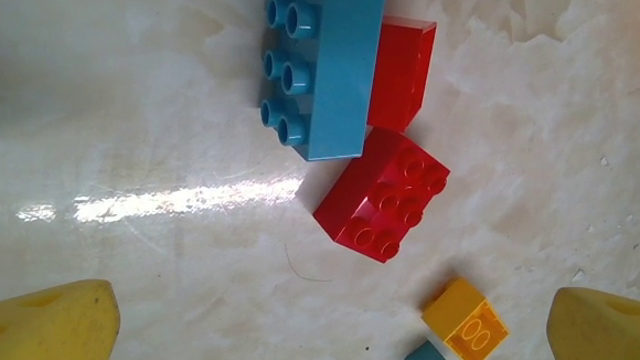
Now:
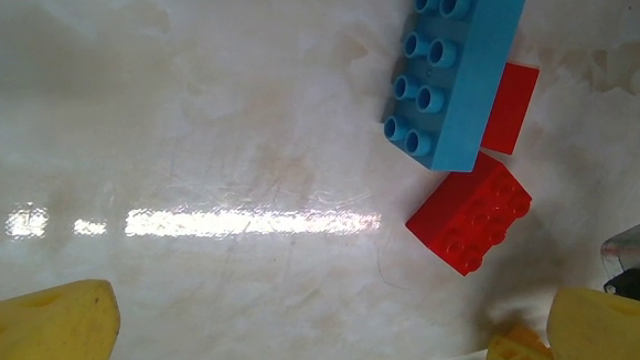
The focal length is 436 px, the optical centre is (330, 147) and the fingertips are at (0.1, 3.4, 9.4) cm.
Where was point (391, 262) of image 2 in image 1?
[303, 256]
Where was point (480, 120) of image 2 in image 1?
[359, 96]
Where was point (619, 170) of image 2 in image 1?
[553, 123]
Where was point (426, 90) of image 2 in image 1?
[288, 67]
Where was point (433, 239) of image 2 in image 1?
[340, 231]
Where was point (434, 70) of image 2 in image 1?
[298, 41]
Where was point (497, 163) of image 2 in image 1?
[400, 138]
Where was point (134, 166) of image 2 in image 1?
out of view
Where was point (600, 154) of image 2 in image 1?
[529, 108]
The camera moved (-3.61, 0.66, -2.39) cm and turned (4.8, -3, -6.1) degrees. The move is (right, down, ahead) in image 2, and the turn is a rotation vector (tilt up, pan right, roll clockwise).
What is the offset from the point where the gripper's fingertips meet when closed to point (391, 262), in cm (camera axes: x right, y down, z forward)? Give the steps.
In image 1: (303, 256)
Lens distortion: small
With the camera's turn undone = (303, 256) rotated by (-4.8, 3, 6.1) degrees = (312, 293)
Shift in x = 312 - 391 = -79 px
Pixels from centre = 312 - 330 = -18 px
Depth = (focal length · move right - pixels from centre · move ahead) / shift = (436 · (-3.61) - (-18) · (-2.39)) / (-79) = (-1573.96 - 43.02) / (-79) = -1616.98 / (-79) = 20.5 cm
Right of the camera = (x - centre x) · depth / focal length = (391 - 330) · 20.5 / 436 = 2.9 cm
Down from the camera = (y - centre y) · depth / focal length = (262 - 147) · 20.5 / 436 = 5.4 cm
Offset = (right, down, depth) - fingertips = (2.9, 5.4, 20.5) - (0.1, 3.4, 9.4) = (2.8, 2.0, 11.1) cm
Between the fingers? no
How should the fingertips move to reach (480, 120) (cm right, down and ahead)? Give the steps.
In image 1: (359, 96)
Lens distortion: small
With the camera's turn undone = (359, 96) rotated by (-4.8, 3, 6.1) degrees = (385, 137)
Shift in x = 385 - 480 = -95 px
Pixels from centre = 385 - 330 = 55 px
Depth = (focal length · move right - pixels from centre · move ahead) / shift = (436 · (-3.61) - 55 · (-2.39)) / (-95) = (-1573.96 - (-131.45)) / (-95) = -1442.51 / (-95) = 15.2 cm
Right of the camera = (x - centre x) · depth / focal length = (480 - 330) · 15.2 / 436 = 5.2 cm
Down from the camera = (y - centre y) · depth / focal length = (120 - 147) · 15.2 / 436 = -0.9 cm
Offset = (right, down, depth) - fingertips = (5.2, -0.9, 15.2) - (0.1, 3.4, 9.4) = (5.1, -4.3, 5.8) cm
Between the fingers? no
